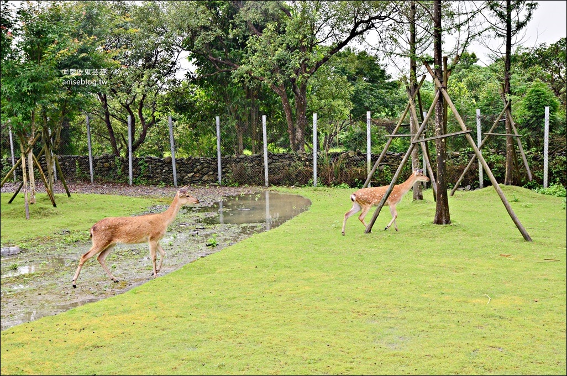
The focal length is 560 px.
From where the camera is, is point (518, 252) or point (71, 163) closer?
point (518, 252)

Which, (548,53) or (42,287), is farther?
(548,53)

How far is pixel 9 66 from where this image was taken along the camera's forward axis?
9.70 metres

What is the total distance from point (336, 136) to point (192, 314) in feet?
49.0

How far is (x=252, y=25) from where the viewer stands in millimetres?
21234

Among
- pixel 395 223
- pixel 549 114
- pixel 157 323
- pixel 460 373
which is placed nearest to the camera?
pixel 460 373

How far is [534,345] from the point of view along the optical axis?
4320 millimetres

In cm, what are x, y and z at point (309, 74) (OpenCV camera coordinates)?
(91, -392, 1959)

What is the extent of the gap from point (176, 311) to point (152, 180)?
14.8 meters

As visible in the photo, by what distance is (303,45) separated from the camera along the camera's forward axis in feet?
64.7

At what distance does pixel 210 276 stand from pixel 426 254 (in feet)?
9.61

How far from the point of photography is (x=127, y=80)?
799 inches

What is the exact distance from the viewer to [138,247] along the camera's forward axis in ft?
28.5

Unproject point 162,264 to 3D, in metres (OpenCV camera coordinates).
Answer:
(-1.54, 0.97, 7.15)

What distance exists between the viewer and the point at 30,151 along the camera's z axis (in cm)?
1088

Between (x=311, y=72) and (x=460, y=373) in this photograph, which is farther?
(x=311, y=72)

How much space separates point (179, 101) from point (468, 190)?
41.0 feet

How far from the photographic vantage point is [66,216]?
36.3ft

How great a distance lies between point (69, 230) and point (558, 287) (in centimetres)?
774

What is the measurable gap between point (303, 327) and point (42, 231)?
6.49 metres

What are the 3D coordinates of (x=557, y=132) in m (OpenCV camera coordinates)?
(7.50, -1.52, 15.46)

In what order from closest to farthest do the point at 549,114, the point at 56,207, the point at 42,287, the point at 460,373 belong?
the point at 460,373
the point at 42,287
the point at 56,207
the point at 549,114

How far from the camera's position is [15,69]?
981cm
